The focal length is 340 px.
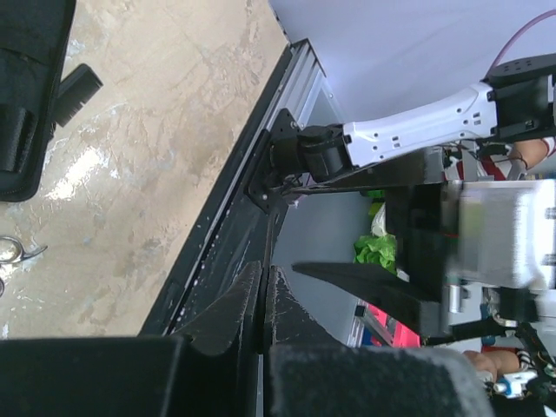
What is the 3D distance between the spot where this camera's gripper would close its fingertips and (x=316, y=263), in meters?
0.133

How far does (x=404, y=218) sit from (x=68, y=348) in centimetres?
24.2

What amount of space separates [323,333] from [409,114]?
0.458 meters

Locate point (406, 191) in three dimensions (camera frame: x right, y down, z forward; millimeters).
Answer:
(89, -14, 246)

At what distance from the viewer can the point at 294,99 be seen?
0.672m

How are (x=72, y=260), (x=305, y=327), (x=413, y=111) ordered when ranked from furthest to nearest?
(x=413, y=111) > (x=72, y=260) > (x=305, y=327)

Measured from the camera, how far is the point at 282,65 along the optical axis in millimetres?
650

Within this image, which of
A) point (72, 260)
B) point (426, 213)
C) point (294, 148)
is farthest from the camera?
point (294, 148)

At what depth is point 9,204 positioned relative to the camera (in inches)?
11.30

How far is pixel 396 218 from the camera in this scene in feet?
0.864

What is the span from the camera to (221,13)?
0.512m

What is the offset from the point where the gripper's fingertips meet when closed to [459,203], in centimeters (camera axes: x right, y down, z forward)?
(10.9, -2.9, 4.6)

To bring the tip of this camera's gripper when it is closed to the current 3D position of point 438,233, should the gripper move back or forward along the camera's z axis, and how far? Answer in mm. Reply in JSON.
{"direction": "forward", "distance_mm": 57}

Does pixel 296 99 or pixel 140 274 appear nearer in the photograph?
pixel 140 274

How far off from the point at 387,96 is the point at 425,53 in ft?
0.415

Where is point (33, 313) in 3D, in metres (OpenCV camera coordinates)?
(-0.223, 0.091, 0.299)

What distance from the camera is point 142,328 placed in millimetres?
386

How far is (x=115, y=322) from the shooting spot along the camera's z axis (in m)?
0.359

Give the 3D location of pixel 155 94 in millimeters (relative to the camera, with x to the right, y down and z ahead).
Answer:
(-157, -143, 410)

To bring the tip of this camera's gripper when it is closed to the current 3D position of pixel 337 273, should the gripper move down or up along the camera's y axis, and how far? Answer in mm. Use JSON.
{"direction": "down", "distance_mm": 22}

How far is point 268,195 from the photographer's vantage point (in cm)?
57.5

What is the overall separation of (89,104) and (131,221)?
12.9cm

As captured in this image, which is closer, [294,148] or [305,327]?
[305,327]

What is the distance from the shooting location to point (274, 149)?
57.5cm

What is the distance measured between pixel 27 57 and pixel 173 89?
6.59 inches

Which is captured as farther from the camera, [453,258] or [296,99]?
[296,99]

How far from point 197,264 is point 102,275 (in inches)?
5.12
